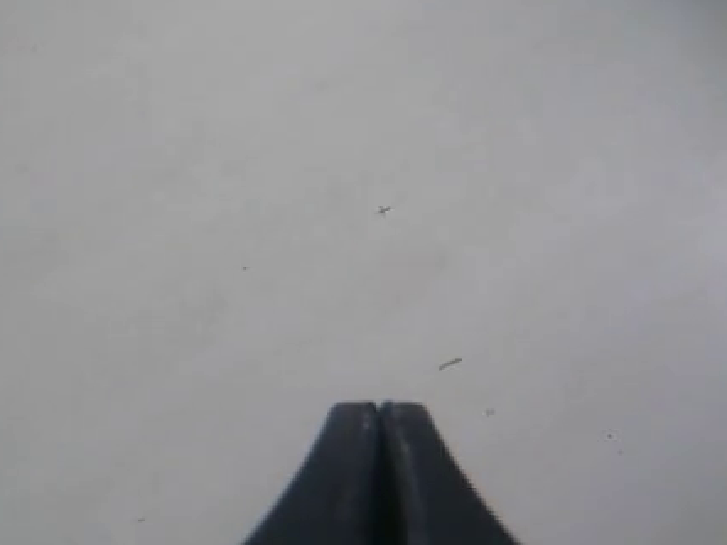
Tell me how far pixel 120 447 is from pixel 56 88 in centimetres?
26.6

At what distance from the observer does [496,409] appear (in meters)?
0.411

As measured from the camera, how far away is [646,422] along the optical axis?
0.403 meters

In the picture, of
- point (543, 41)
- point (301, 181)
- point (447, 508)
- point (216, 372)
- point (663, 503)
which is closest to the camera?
point (447, 508)

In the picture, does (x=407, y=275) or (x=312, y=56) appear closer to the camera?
(x=407, y=275)

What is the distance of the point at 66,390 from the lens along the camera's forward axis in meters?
0.429

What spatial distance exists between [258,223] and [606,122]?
8.80 inches

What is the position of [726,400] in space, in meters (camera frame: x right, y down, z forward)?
(0.177, 0.062, 0.407)

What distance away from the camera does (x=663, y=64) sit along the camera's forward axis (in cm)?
53.8

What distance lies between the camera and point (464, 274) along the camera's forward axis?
17.93 inches

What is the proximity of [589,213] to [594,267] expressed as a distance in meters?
0.037

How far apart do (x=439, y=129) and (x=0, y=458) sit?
0.305 metres

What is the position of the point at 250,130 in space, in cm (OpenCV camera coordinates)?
(-7.2, -9.0, 52.4)

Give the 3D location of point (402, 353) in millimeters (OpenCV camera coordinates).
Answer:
(20, 42, 430)

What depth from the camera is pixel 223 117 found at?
53.2cm

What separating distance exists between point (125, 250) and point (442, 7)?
0.918 ft

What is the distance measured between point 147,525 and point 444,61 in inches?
13.38

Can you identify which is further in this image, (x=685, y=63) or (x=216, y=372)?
(x=685, y=63)

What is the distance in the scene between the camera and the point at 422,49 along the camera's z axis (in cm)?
55.8

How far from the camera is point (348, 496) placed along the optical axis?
0.294 feet

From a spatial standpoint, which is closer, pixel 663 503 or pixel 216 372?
pixel 663 503

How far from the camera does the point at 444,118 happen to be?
52.1cm

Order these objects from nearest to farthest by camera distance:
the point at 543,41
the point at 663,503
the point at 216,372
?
the point at 663,503 → the point at 216,372 → the point at 543,41
